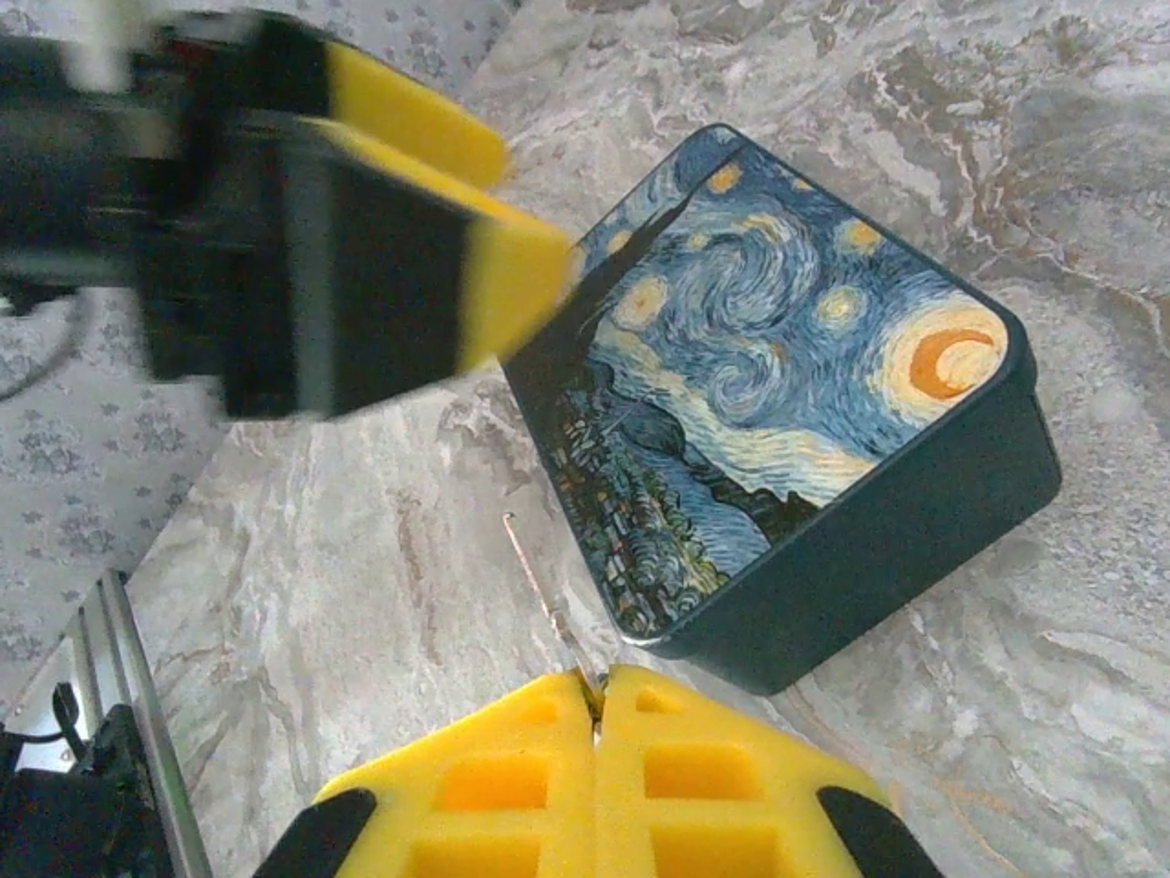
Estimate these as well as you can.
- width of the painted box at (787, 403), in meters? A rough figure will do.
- 0.13 meters
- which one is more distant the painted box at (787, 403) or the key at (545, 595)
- The key
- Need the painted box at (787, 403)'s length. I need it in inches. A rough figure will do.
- 7 inches
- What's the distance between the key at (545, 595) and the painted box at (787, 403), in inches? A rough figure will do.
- 6 inches
